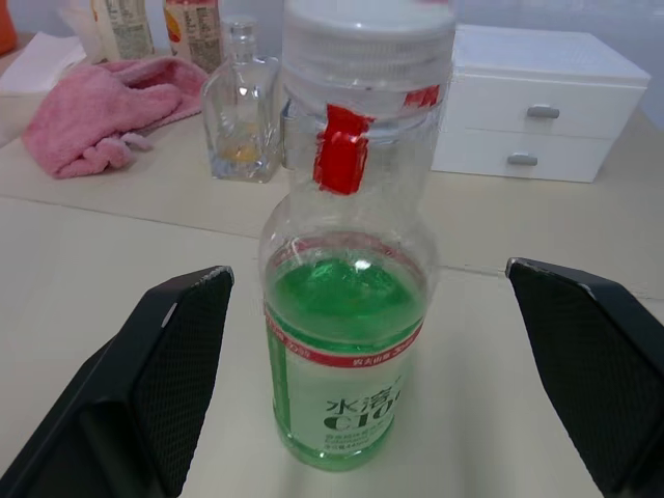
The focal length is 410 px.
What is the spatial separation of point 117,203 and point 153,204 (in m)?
0.030

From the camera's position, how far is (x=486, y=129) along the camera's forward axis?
1.207 ft

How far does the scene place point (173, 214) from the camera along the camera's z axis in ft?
1.090

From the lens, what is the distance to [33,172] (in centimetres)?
37.2

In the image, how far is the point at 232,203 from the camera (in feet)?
1.131

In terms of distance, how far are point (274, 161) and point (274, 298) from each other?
0.266 meters

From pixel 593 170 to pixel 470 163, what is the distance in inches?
4.64

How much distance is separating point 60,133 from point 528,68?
1.391 ft

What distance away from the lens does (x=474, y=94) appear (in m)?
0.349

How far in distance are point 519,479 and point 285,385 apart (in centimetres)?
12.7

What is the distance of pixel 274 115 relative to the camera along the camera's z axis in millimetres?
356

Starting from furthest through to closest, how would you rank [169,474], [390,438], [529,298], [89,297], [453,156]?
[453,156]
[89,297]
[390,438]
[529,298]
[169,474]

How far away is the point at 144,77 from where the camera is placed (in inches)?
18.55

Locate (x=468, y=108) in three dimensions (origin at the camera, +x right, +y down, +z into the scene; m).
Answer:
(0.118, -0.118, 0.357)

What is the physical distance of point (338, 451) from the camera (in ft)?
0.609

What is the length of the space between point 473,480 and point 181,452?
173 millimetres

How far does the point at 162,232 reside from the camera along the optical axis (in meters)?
0.314

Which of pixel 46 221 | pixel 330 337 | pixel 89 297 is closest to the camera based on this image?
pixel 330 337

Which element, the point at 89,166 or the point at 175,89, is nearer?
the point at 89,166

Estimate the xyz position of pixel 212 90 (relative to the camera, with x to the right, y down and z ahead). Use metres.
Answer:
(-0.099, -0.125, 0.334)

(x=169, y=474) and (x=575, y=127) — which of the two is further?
(x=575, y=127)

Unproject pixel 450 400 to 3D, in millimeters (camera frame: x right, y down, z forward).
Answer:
(64, 86, 222)
